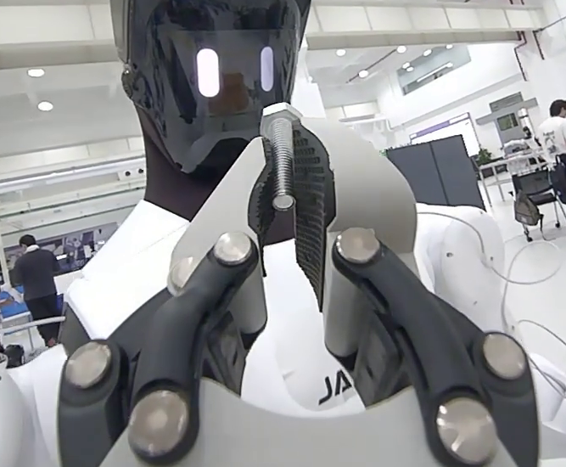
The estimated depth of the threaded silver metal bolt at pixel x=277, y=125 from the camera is 123 millimeters.
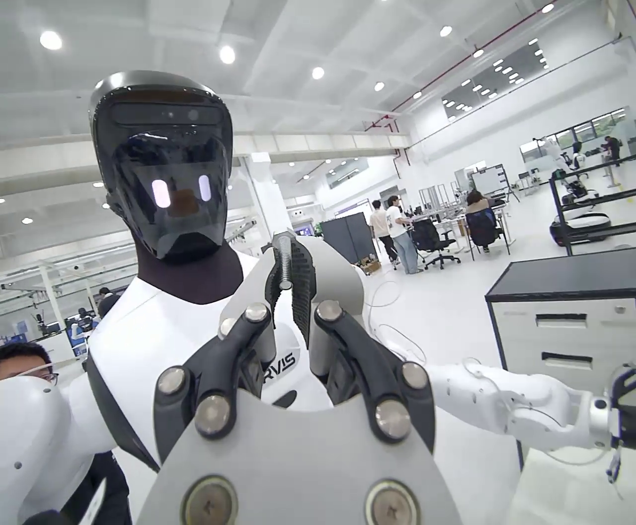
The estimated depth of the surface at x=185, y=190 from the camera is 300 millimeters.
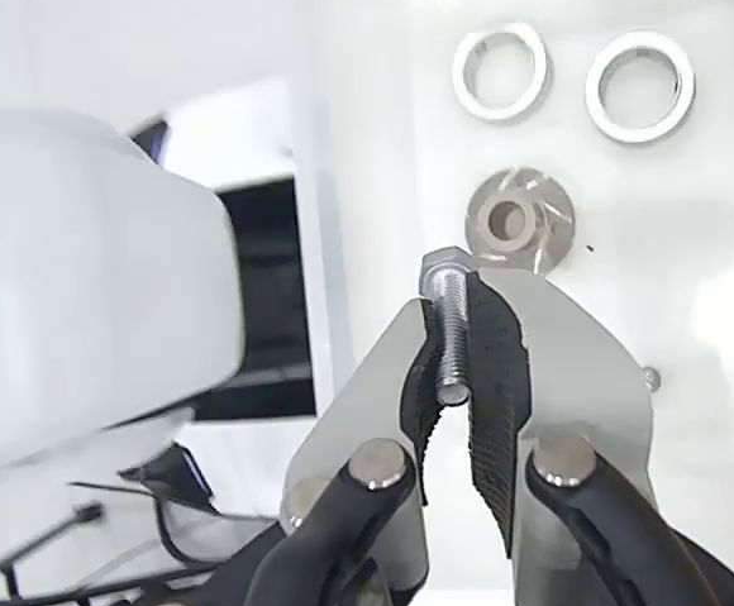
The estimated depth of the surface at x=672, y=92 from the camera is 259 millimeters.
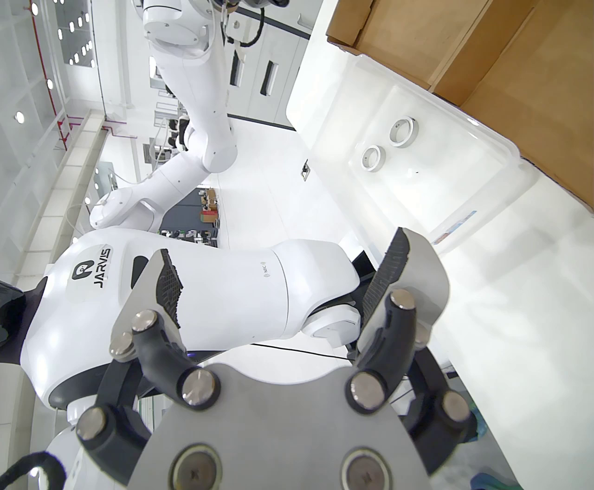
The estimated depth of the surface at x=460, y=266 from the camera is 299 millimeters.
